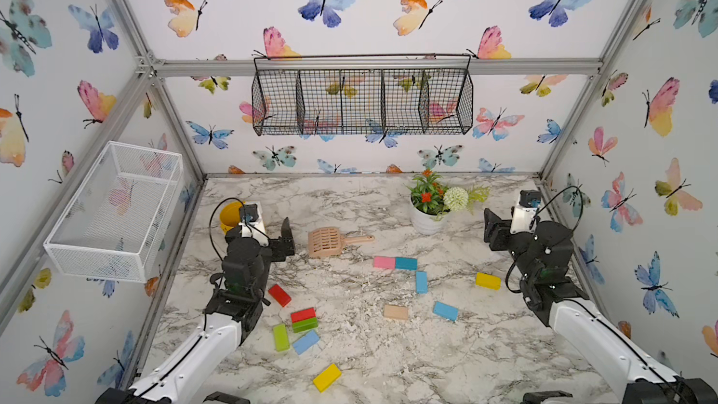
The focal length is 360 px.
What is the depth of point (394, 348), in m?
0.873
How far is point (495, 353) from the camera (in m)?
0.864
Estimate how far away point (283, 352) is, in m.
0.864
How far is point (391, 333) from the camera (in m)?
0.897
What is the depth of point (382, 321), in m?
0.914
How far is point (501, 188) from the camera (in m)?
1.204
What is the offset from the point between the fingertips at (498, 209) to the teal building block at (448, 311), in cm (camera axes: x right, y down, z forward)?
-9.3, 25.7, 8.3
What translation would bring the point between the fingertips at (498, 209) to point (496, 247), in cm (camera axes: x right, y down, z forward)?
-3.0, 7.9, -6.6
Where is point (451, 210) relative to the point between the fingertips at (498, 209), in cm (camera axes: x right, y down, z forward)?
-7.3, 0.1, 13.4
